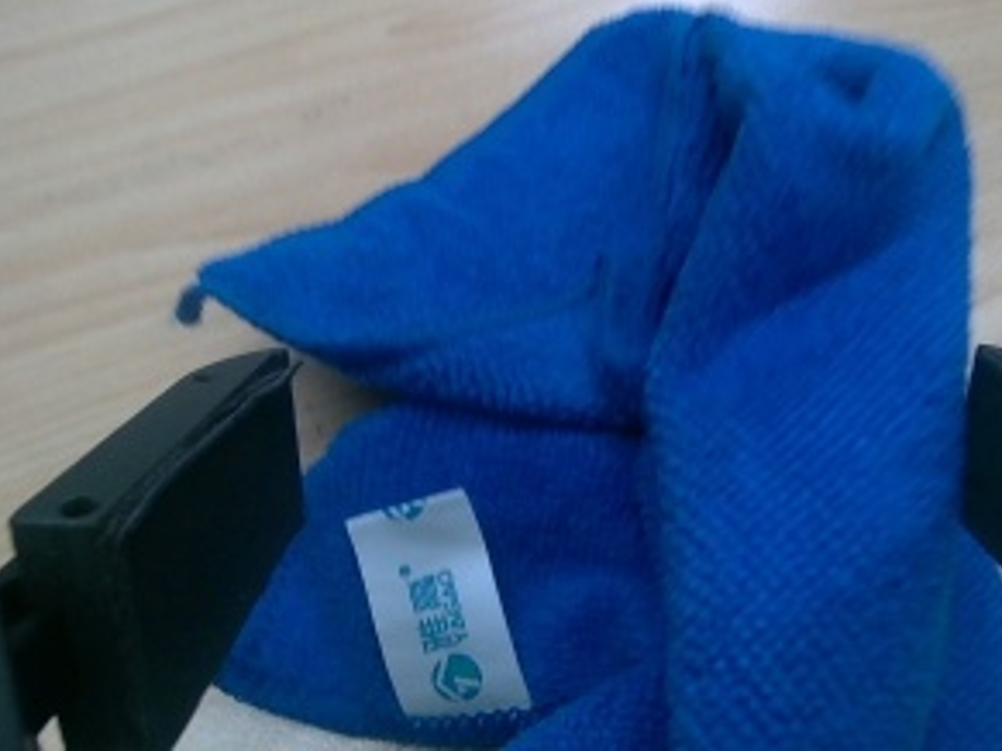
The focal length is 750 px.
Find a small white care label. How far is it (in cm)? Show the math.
Location: (418, 549)
Opposite edges: (376, 631), (498, 596)
Size in the image = sqrt((498 - 376)^2 + (631 - 596)^2) = 127 px
Real size: about 1.9 cm
Depth = focal length * real size / size in the image = 750 * 1.9 / 127 = 11.2 cm
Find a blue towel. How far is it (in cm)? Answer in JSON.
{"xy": [738, 459], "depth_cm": 9.6}
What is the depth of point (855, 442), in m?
0.09
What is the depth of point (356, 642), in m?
0.12
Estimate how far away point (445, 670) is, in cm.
10.9
